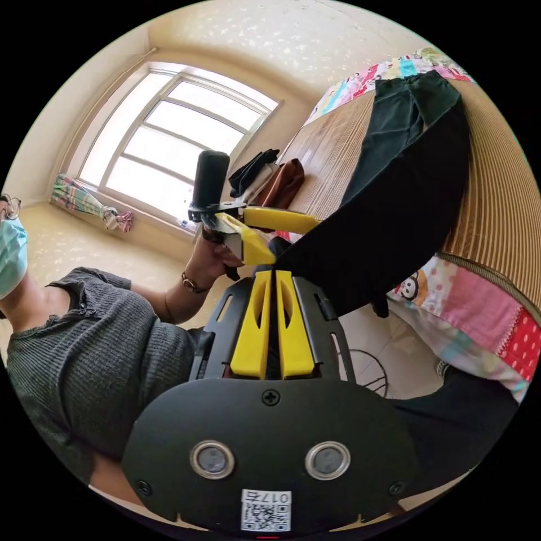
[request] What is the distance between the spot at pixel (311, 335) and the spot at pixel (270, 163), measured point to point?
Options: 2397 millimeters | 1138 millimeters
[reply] 1138 millimeters
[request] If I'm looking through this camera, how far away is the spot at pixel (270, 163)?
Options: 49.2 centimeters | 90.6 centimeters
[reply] 90.6 centimeters
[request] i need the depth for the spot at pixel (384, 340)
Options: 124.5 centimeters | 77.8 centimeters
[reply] 77.8 centimeters
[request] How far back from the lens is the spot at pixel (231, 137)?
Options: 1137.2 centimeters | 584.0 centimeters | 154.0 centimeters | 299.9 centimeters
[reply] 154.0 centimeters
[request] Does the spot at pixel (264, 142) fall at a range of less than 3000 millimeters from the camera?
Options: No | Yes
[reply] Yes
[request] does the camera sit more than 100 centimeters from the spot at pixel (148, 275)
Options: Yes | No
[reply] Yes
